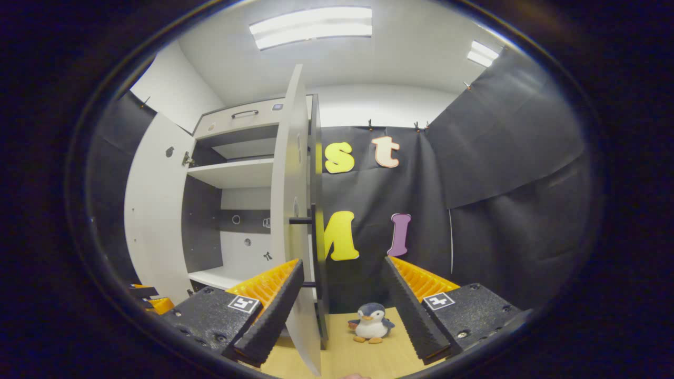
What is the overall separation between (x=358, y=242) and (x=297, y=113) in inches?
32.00

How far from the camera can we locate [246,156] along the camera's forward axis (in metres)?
0.704

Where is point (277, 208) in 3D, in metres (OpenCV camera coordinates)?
(-0.063, 0.018, 0.167)

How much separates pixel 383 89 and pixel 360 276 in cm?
194.0

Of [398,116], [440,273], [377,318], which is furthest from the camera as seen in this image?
[398,116]

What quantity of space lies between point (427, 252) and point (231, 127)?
121.1cm

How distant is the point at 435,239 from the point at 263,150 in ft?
3.536

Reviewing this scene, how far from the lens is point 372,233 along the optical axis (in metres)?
0.905

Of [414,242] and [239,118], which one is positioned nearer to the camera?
[239,118]

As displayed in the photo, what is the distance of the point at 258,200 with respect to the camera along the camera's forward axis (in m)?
0.717

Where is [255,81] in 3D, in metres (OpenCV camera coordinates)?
(-0.961, -1.468, 1.364)

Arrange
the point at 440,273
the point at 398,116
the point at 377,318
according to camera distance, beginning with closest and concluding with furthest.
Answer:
the point at 377,318 < the point at 440,273 < the point at 398,116

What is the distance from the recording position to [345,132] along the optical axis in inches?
43.57

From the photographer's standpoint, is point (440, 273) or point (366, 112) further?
point (366, 112)

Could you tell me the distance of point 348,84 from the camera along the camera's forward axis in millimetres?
1580

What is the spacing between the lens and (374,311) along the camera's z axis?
18.89 inches

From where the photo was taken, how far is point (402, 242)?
2.960 feet

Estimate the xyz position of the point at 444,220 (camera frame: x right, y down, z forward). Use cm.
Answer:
(65.1, 19.0, 87.8)

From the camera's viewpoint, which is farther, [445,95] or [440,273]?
[445,95]

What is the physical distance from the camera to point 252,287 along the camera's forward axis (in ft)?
0.289

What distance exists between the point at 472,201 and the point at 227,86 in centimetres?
261.7

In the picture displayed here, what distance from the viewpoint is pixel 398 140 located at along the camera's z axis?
106.5 centimetres

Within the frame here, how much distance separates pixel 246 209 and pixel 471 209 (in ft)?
3.833
